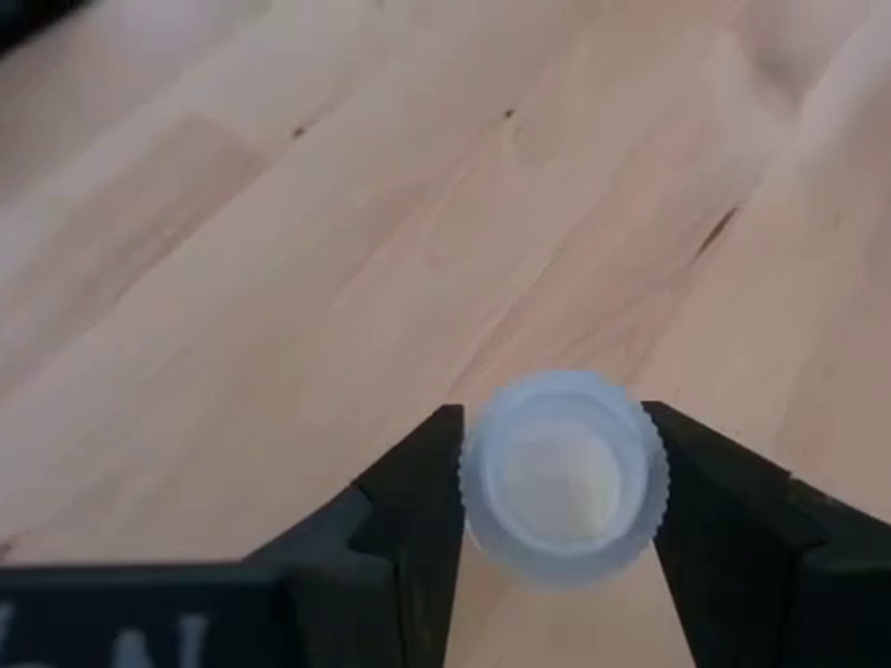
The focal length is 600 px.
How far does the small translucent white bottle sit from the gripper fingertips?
1.5 cm.

